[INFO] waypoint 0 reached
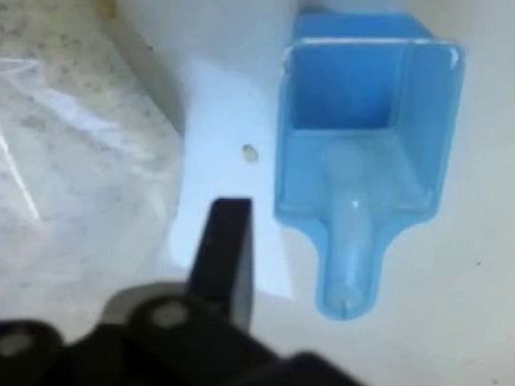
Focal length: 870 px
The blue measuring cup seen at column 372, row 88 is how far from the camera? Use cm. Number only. 33.8
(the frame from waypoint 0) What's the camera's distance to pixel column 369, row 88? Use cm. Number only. 33.8
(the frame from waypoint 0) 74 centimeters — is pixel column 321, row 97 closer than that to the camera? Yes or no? yes
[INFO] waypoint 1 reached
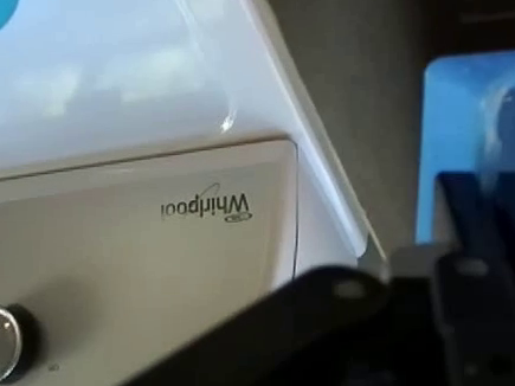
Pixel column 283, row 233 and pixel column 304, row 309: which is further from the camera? pixel column 283, row 233
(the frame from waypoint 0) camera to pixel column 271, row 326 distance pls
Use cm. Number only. 42.7
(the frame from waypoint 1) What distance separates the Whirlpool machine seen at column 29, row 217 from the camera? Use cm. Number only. 61.6
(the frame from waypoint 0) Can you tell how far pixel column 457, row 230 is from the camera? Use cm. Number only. 39.2
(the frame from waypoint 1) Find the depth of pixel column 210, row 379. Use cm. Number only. 10.3
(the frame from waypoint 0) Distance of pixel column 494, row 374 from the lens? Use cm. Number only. 45.8
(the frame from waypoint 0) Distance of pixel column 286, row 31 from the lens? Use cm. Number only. 32.4
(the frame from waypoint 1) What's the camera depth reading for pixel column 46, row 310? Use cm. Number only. 59.1
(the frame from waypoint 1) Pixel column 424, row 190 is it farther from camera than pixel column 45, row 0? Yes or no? no
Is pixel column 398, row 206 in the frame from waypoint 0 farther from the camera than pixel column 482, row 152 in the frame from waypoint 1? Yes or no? yes
